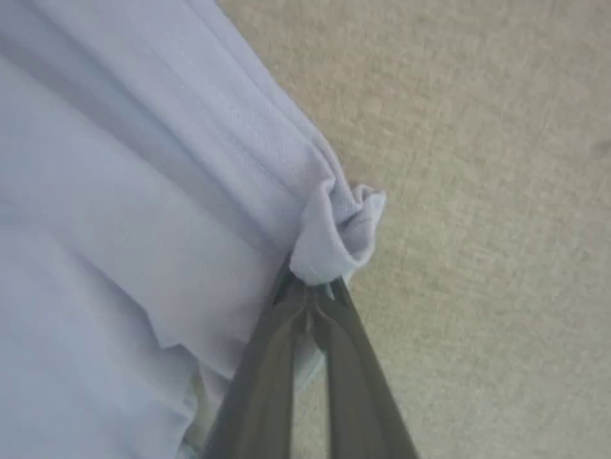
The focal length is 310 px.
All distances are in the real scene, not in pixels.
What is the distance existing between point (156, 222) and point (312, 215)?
0.159 feet

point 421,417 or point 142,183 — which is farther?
point 421,417

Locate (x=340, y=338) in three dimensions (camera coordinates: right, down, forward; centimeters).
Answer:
(0.8, 2.4, 7.0)

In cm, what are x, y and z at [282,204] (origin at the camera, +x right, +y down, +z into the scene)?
(-0.7, -0.8, 9.7)

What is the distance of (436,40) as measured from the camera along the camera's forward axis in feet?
0.32

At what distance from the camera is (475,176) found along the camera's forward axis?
4.24 inches

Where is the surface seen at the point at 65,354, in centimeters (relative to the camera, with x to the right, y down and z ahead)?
(-8.0, 4.2, 10.1)

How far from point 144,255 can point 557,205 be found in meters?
0.14

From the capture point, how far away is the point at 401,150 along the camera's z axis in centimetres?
10.3

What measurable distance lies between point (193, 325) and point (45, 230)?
0.177 feet

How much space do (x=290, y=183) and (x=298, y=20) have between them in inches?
1.91

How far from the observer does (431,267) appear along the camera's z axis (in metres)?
0.11

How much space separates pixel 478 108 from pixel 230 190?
0.279 ft

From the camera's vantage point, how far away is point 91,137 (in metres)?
0.09

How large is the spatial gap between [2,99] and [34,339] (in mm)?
76

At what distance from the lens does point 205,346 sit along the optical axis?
0.10m

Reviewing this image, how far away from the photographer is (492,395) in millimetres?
127

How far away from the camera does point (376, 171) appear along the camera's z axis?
0.338 feet

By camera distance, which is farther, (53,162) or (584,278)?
(584,278)

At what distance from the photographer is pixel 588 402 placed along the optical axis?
5.31 inches

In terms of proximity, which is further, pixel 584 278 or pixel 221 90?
pixel 584 278
